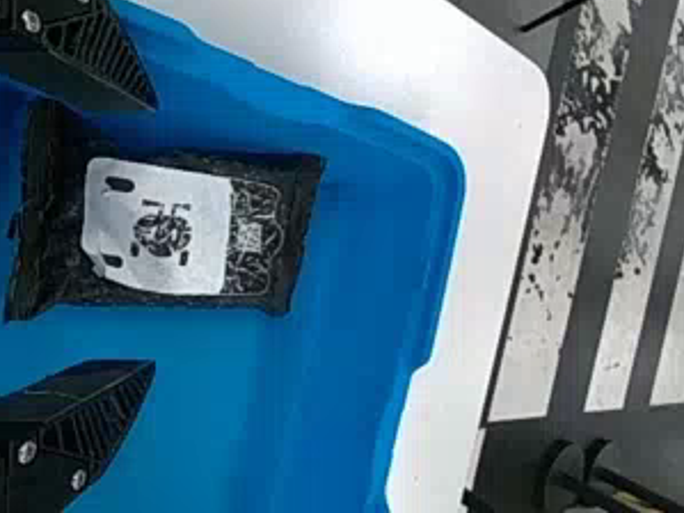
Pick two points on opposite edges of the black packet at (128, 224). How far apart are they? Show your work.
Actual size ≈ 12.7 cm
Opposite edges: (21, 209), (302, 250)
Size in pixels = √((302 − 21)² + (250 − 209)²) = 284 px
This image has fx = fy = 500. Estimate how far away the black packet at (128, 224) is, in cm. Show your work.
Depth = focal length × actual size ÷ size in pixels = 500 × 12.7 ÷ 284 = 22.4 cm
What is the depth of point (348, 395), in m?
0.29
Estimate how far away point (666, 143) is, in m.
2.33
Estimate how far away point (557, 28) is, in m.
1.70
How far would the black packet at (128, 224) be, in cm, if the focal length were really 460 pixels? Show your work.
Depth = focal length × actual size ÷ size in pixels = 460 × 12.7 ÷ 284 = 20.6 cm
